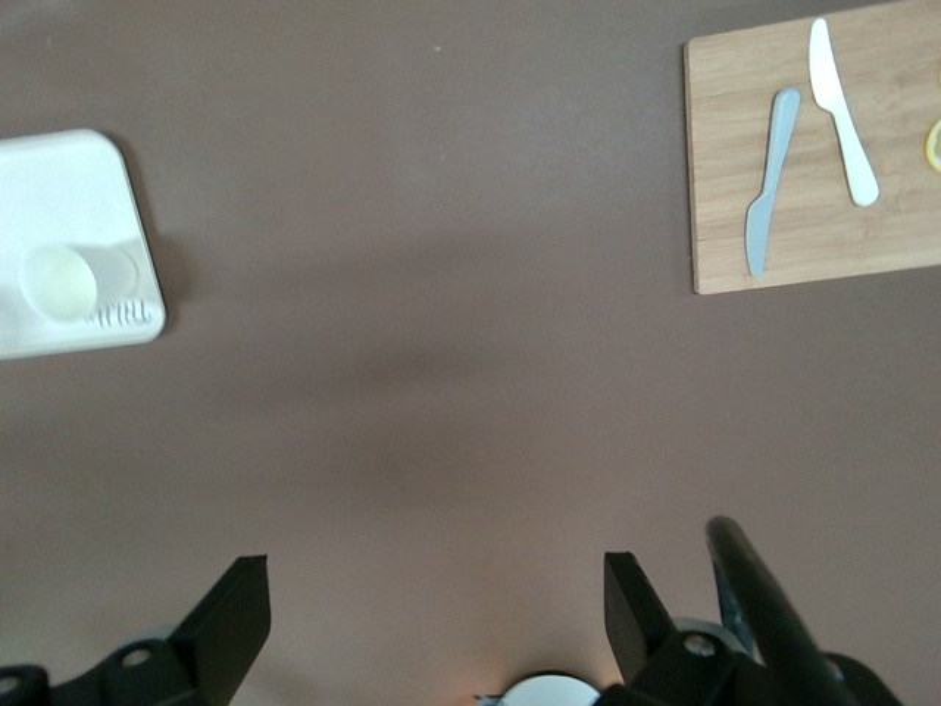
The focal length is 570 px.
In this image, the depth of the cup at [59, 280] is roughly 54 cm.
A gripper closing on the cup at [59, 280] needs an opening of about 7 cm.
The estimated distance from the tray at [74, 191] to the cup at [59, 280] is 12 cm.
